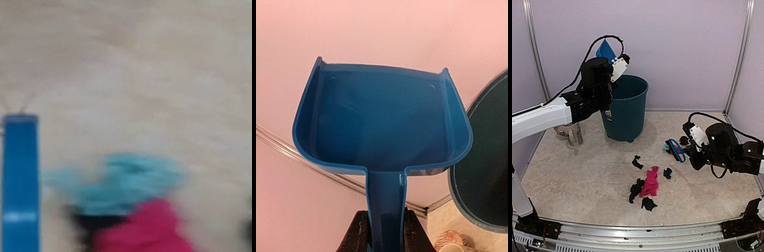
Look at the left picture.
- Check if the spot at (13, 75) is closer to camera than the spot at (167, 11). Yes or no?
= yes
- The spot at (15, 3) and the spot at (13, 75): distance in centimetres? Number only.
= 5.8
- depth from camera for the spot at (76, 74)
(in centimetres) Number only.
= 37.9
